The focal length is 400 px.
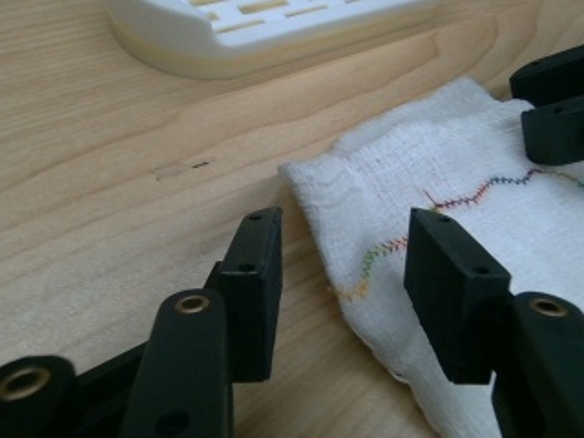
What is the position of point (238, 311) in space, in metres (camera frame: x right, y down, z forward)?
(-0.010, 0.017, 0.072)

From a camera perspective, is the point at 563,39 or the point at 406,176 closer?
the point at 406,176

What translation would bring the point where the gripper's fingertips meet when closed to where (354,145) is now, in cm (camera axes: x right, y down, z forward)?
(0.7, -2.7, 2.2)

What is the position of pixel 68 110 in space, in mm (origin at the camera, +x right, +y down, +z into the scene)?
(-70, -34, 126)

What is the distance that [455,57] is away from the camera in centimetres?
18.6

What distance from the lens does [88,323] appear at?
0.316 ft

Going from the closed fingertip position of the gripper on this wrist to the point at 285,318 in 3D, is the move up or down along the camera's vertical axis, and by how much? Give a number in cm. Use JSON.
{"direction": "down", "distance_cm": 2.5}

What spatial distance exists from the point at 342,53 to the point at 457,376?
0.14 m

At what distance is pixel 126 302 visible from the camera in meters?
0.10

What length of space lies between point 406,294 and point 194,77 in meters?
0.10

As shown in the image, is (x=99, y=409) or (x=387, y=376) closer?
(x=99, y=409)

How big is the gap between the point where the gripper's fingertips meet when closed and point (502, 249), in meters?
0.05

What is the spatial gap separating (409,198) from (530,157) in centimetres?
6.9

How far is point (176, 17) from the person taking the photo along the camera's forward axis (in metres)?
0.12

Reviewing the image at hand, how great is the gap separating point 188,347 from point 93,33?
0.13 metres

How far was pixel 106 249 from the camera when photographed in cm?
10.6

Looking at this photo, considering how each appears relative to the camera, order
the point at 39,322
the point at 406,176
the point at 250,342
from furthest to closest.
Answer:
the point at 406,176
the point at 39,322
the point at 250,342

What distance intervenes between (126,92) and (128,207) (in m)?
0.04

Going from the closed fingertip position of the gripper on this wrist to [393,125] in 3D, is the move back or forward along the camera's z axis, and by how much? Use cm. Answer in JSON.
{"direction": "forward", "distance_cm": 3.6}

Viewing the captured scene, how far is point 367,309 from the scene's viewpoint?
94mm

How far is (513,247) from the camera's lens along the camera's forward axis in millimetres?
114

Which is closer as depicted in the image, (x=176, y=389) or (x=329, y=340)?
(x=176, y=389)

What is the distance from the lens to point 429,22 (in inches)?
7.76

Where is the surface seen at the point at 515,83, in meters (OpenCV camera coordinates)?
(0.094, -0.057, 0.162)

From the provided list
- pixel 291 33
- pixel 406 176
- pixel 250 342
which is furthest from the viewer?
pixel 291 33

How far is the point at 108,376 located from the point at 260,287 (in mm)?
28

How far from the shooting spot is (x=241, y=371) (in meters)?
0.07
